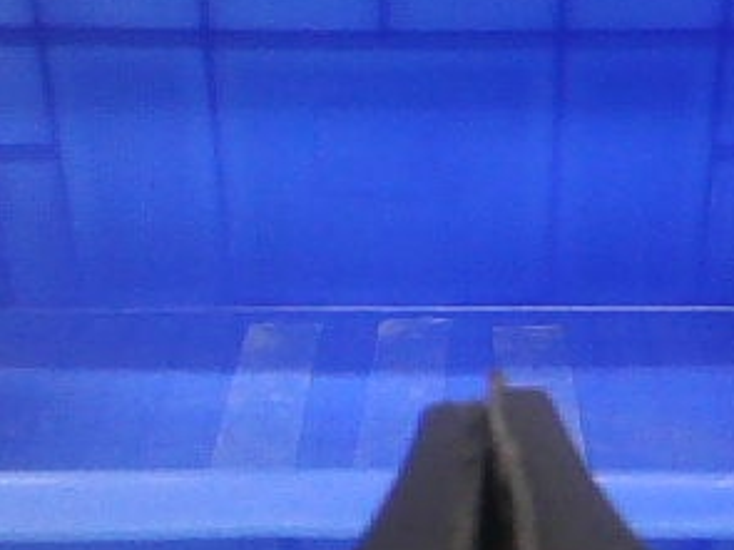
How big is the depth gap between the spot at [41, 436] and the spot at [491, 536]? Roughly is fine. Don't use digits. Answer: thirty-eight centimetres
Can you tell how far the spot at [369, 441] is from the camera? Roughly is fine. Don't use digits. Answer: forty-six centimetres
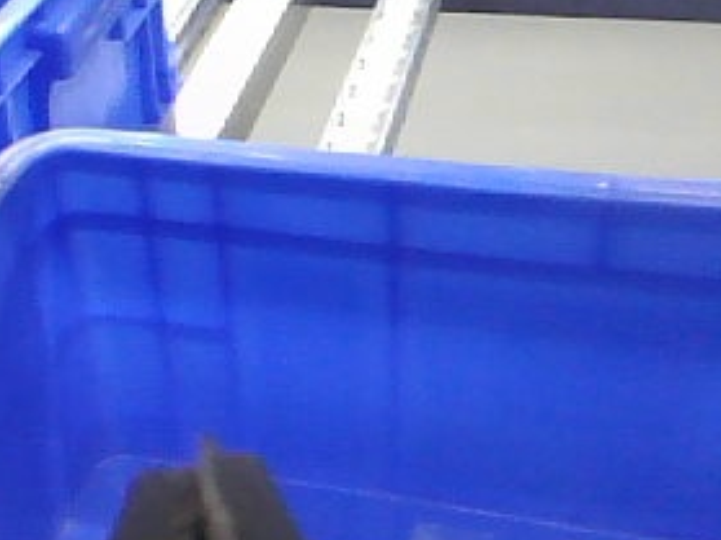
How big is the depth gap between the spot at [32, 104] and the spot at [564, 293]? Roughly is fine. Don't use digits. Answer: thirteen centimetres
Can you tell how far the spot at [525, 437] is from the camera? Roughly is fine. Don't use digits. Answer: fifty centimetres
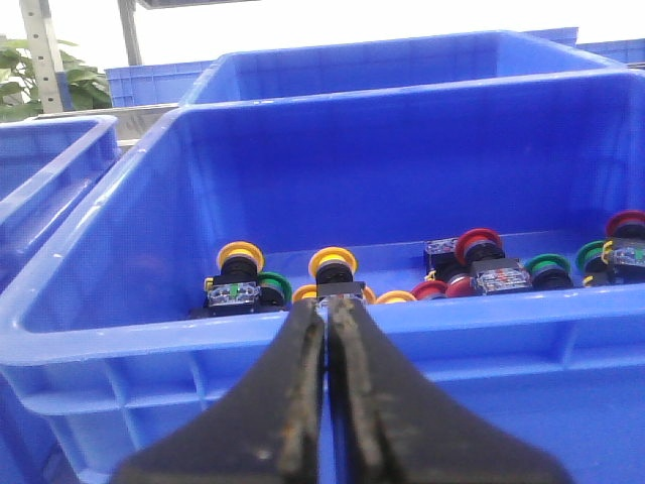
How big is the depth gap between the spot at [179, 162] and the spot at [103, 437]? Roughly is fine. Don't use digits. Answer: twenty-two centimetres
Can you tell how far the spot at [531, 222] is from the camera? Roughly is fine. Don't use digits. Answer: fifty-one centimetres
